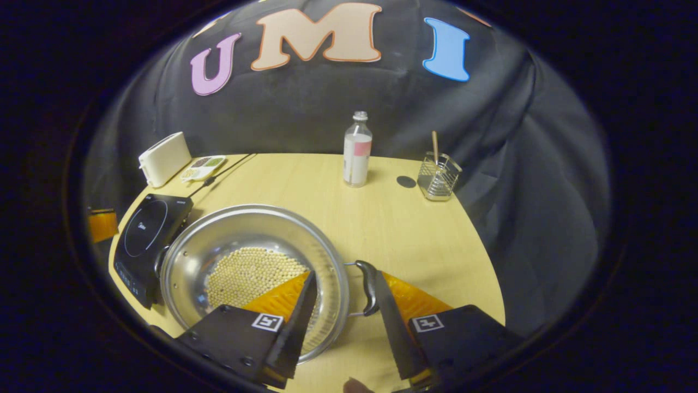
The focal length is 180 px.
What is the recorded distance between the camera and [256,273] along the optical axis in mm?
235

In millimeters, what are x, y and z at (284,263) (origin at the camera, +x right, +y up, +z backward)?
(-108, -118, -258)

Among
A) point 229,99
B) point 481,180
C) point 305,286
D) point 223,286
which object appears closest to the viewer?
point 305,286

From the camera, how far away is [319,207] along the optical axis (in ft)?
1.213

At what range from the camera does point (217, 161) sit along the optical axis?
0.476 m

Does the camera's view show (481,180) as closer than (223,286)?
No

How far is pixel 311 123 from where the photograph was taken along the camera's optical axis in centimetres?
47.7

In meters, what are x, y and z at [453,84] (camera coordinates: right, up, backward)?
(0.305, 0.385, -0.332)

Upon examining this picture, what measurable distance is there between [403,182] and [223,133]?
2.170ft

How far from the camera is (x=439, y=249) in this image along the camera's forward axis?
0.293 m

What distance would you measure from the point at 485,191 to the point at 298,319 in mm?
806

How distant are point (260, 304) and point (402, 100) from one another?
55.0 centimetres

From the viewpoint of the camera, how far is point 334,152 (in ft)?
1.825

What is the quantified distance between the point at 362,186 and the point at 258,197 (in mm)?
259

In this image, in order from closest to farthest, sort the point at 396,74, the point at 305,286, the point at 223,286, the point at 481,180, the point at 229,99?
the point at 305,286
the point at 223,286
the point at 396,74
the point at 229,99
the point at 481,180

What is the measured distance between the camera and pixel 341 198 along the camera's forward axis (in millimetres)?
393

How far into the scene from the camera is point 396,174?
1.593 feet

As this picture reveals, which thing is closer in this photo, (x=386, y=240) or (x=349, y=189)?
(x=386, y=240)

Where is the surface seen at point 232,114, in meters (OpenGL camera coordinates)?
(-0.403, 0.335, -0.429)

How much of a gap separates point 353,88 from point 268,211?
1.372 ft

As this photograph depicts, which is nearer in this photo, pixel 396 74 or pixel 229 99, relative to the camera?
pixel 396 74

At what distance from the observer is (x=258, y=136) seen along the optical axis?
1.659ft

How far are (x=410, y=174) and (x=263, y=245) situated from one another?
1.431 ft
